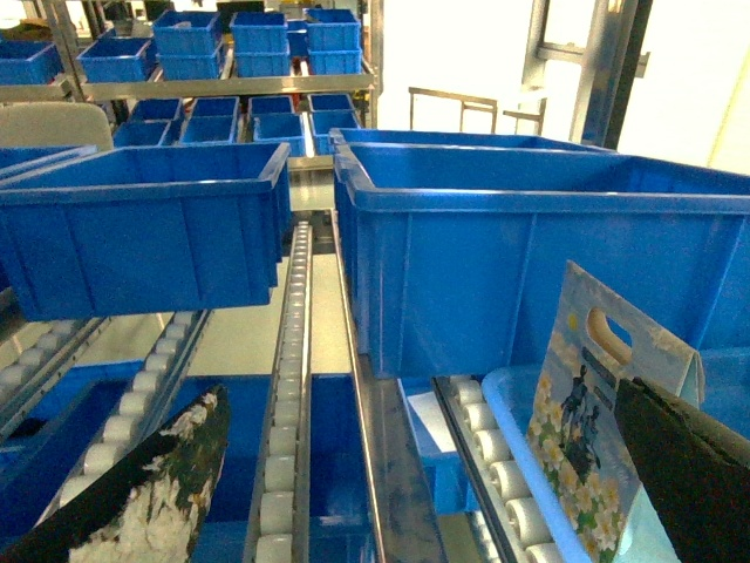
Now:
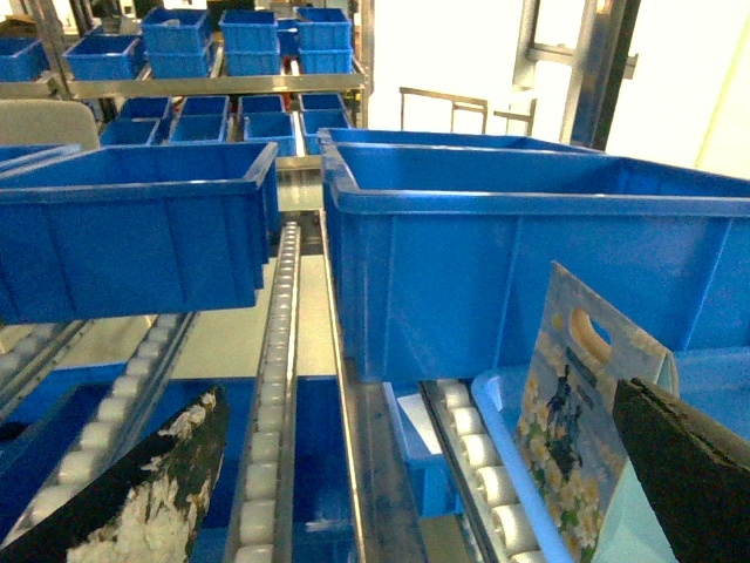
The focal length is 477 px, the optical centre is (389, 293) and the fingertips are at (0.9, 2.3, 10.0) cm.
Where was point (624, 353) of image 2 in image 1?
[648, 354]
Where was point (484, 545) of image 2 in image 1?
[498, 538]
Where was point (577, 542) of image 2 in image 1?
[595, 545]
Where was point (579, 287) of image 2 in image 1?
[597, 287]
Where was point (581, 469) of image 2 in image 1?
[599, 471]
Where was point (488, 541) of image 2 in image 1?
[502, 533]
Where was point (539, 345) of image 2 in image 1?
[553, 344]
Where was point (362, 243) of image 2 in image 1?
[378, 241]
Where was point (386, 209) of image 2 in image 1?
[401, 207]
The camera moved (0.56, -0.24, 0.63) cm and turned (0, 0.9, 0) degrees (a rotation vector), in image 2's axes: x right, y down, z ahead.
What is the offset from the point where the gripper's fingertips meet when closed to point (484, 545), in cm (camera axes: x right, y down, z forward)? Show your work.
In image 1: (498, 538)
Lens distortion: small
Without the rotation = (498, 538) rotated by (0, -0.9, 0) degrees = (490, 537)
Shift in y = 537 − 545 = -8 px, too small to triangulate
Estimated depth ≈ 31.8 cm
Right of the camera ≈ 6.4 cm
Down from the camera ≈ 17.0 cm
Offset = (right, down, depth) − fingertips = (6.4, 17.0, 31.8) − (0.9, 2.3, 10.0) = (5.5, 14.7, 21.8) cm
Would the fingertips close on that exact spot? no
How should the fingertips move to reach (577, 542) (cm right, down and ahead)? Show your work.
In image 1: (595, 545)
Lens distortion: small
Without the rotation = (595, 545) rotated by (0, -0.9, 0) degrees = (586, 543)
Shift in x = 586 − 577 = 9 px, too small to triangulate
Estimated depth ≈ 27.2 cm
Right of the camera = (x − centre x) × depth ÷ focal length = (577 − 389) × 27.2 ÷ 477 = 10.7 cm
Down from the camera = (y − centre y) × depth ÷ focal length = (542 − 293) × 27.2 ÷ 477 = 14.2 cm
Offset = (right, down, depth) − fingertips = (10.7, 14.2, 27.2) − (0.9, 2.3, 10.0) = (9.8, 11.9, 17.2) cm
Would the fingertips close on that exact spot? no
